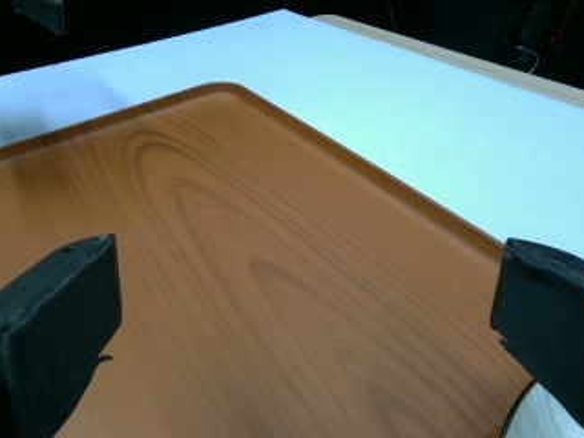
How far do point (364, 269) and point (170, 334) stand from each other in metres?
0.115

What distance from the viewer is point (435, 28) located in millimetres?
1449

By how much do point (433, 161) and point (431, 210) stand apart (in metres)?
0.077

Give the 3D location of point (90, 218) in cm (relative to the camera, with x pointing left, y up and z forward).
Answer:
(14.5, 0.1, 27.5)

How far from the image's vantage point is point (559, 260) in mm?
79

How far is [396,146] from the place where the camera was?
0.344 metres

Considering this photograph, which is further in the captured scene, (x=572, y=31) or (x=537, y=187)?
(x=572, y=31)

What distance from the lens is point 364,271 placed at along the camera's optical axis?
0.237 metres

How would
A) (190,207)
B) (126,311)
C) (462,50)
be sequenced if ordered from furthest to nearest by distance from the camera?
(462,50) > (190,207) > (126,311)

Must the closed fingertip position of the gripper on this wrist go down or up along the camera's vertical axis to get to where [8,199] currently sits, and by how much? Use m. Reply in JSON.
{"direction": "up", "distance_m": 0.021}

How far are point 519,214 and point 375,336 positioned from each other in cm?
14.9

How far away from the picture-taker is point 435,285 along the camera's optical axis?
0.748ft

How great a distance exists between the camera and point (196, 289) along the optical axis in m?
0.227

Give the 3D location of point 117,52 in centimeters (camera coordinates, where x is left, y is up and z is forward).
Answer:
(24.4, 23.4, 53.8)

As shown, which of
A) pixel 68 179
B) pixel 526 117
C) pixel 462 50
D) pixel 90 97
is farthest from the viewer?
pixel 462 50

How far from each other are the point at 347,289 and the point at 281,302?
0.125ft

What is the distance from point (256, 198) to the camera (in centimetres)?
28.9

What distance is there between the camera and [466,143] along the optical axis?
34.7 centimetres

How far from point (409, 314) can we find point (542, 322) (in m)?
0.140

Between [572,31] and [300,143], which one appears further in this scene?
[572,31]

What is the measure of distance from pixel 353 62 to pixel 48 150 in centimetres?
35.2

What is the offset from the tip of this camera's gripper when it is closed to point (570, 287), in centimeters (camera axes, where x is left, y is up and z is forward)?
(-4.7, -0.5, -4.1)

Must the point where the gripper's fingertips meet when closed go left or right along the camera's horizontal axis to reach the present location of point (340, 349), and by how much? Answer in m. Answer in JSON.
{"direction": "right", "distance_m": 0.022}

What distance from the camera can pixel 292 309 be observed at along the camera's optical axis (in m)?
0.216

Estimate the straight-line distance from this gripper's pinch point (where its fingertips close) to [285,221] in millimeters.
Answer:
157

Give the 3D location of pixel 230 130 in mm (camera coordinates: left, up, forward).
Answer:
(57, 82, 363)

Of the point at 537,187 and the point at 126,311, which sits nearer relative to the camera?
the point at 126,311
